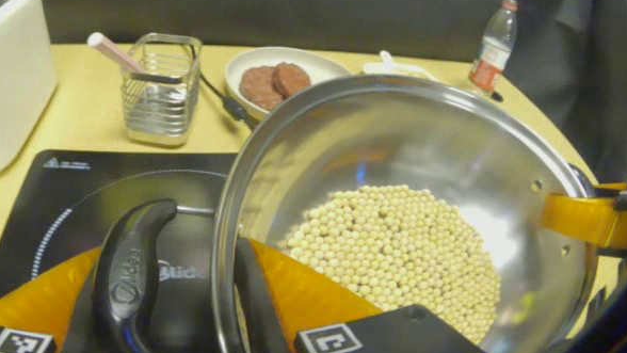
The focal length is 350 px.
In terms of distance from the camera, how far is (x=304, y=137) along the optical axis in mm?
209

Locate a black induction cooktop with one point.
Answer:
[63,202]

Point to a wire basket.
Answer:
(159,90)

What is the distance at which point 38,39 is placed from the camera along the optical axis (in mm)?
244

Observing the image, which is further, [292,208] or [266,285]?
[292,208]

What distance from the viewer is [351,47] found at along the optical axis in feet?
1.924

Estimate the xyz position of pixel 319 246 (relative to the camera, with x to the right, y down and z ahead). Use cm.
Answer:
(0.7, 5.0, 21.5)

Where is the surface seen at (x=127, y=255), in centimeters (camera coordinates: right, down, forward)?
(-5.8, 3.3, 10.0)

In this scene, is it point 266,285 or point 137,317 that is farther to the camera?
point 266,285

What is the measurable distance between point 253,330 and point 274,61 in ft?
1.400

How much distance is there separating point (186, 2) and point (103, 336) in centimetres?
49.6

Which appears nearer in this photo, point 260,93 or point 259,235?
point 259,235

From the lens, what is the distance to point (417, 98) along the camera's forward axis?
0.255 meters

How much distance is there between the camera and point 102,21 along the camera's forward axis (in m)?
0.385

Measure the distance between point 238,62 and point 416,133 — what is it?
251 millimetres

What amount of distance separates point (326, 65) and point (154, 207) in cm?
39.1

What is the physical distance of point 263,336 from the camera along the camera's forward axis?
0.283 ft

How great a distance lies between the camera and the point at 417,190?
0.920 ft

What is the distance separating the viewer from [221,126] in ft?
1.182
